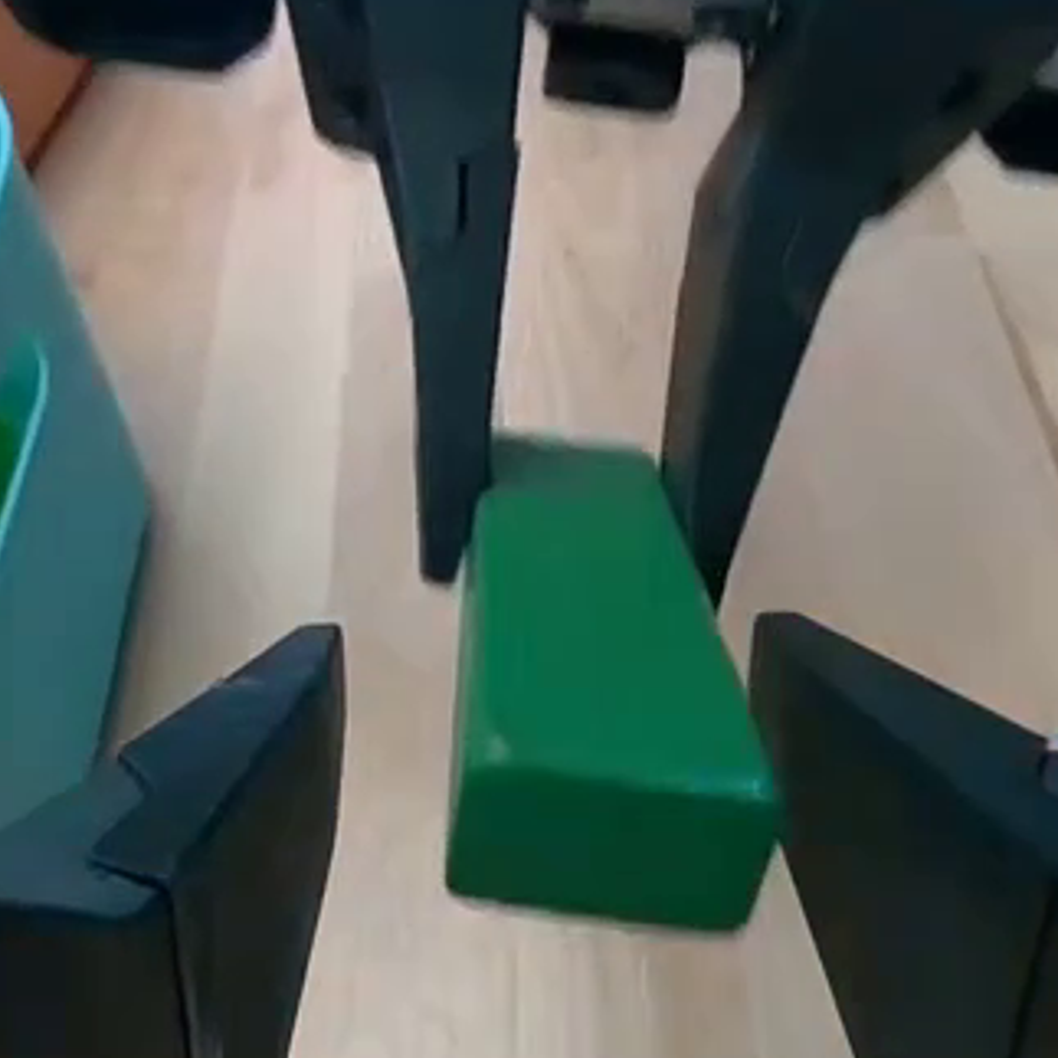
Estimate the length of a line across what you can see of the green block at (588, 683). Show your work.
Physical size ≈ 2.3 cm
Edges: (464, 675), (742, 693)
Size in the image = sqrt((742 - 464)^2 + (693 - 675)^2) = 279 px
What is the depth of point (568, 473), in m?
0.13
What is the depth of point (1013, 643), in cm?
24.0
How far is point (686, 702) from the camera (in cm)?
8.5
